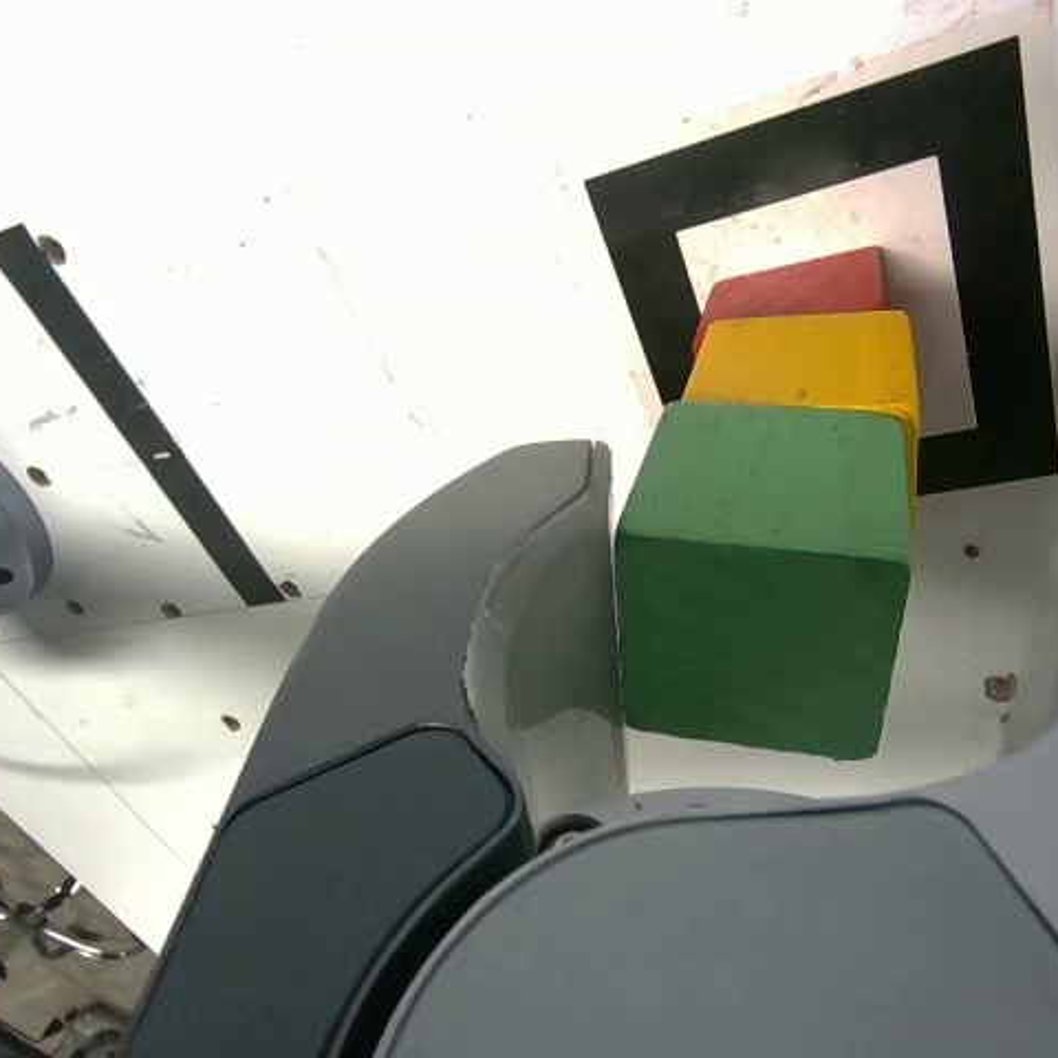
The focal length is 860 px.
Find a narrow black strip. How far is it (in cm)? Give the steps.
Location: (115, 395)
Endpoints: (1, 233), (264, 603)
Size in pixels = √((264 − 1)² + (603 − 233)²) = 454 px
True size ≈ 14.8 cm
Depth = focal length × true size / size in pixels = 860 × 14.8 / 454 = 28.0 cm
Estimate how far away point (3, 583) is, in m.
0.340
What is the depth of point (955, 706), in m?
0.279
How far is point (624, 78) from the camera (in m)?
0.194
